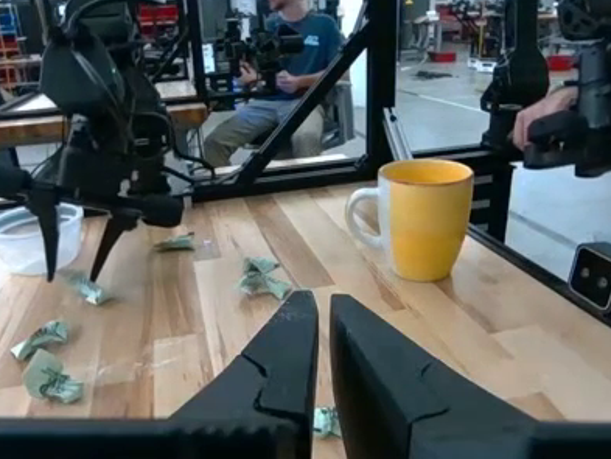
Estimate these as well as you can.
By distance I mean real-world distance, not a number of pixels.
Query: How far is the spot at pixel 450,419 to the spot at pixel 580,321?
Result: roughly 42.6 centimetres
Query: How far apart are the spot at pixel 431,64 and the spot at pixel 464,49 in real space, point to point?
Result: roughly 30.2 centimetres
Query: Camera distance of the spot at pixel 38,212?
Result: roughly 46.2 centimetres
